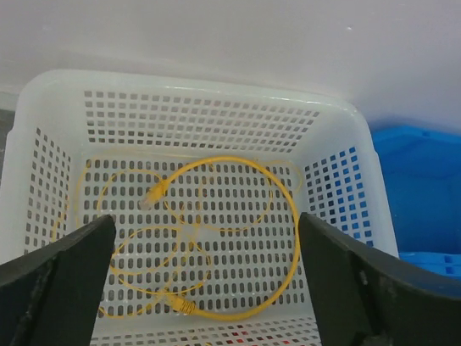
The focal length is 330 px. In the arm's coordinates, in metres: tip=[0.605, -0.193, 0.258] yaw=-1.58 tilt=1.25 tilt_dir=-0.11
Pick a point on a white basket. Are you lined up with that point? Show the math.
White basket: pixel (157, 125)
Spot straight below the gripper: (152, 270)
Error right in the picture ≈ -0.007 m
Error up in the picture ≈ 0.147 m
Picture right, in the arm's axes = (cos(yaw), sin(yaw)) = (cos(-1.58), sin(-1.58)) = (-0.009, -1.000)
Picture up, in the arm's axes = (-sin(yaw), cos(yaw)) = (1.000, -0.009)
Move = error right × picture right + error up × picture up = -0.007 × (-0.009, -1.000) + 0.147 × (1.000, -0.009) = (0.147, 0.006) m
New position = tip + move = (0.605, -0.193) + (0.147, 0.006) = (0.752, -0.187) m
Length of the move = √(0.147² + 0.006²) = 0.147 m
Lined up (within 0.02 m)? 0.147 ≥ 0.02, so no
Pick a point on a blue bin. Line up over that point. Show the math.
Blue bin: pixel (428, 165)
Spot straight below the gripper: (152, 270)
Error right in the picture ≈ 0.362 m
Error up in the picture ≈ 0.140 m
Picture right, in the arm's axes = (cos(yaw), sin(yaw)) = (cos(-1.58), sin(-1.58)) = (-0.009, -1.000)
Picture up, in the arm's axes = (-sin(yaw), cos(yaw)) = (1.000, -0.009)
Move = error right × picture right + error up × picture up = 0.362 × (-0.009, -1.000) + 0.140 × (1.000, -0.009) = (0.137, -0.363) m
New position = tip + move = (0.605, -0.193) + (0.137, -0.363) = (0.742, -0.556) m
Length of the move = √(0.137² + (-0.363)²) = 0.388 m
Lined up before the move (within 0.02 m)? 0.388 ≥ 0.02, so no
